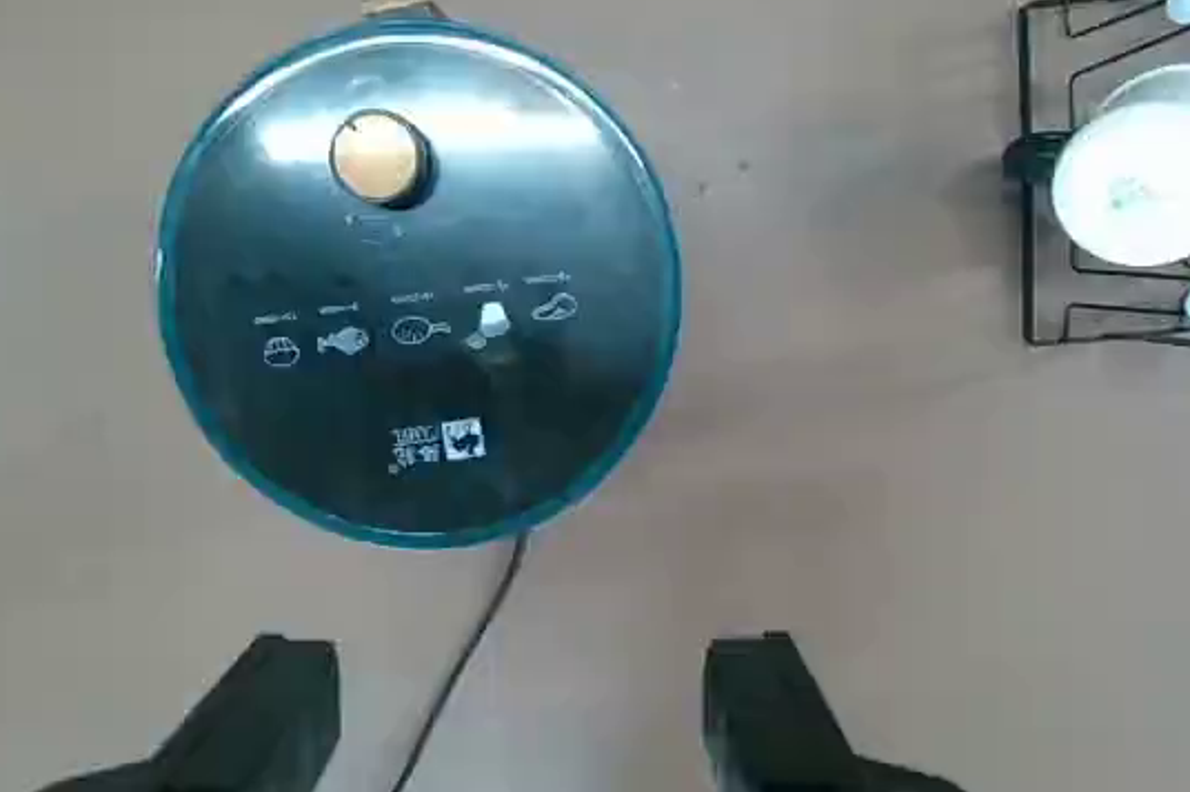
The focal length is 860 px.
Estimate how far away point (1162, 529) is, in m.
0.62
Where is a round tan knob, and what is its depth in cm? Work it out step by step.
Position in the image: (380, 151)
Opposite edges: (335, 135), (421, 178)
Size in pixels = √((421 - 335)² + (178 - 135)²) = 96 px
True size ≈ 3.4 cm
Depth = focal length × true size / size in pixels = 860 × 3.4 / 96 = 30.5 cm
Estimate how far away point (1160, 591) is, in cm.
62.8
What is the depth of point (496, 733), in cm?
65.4
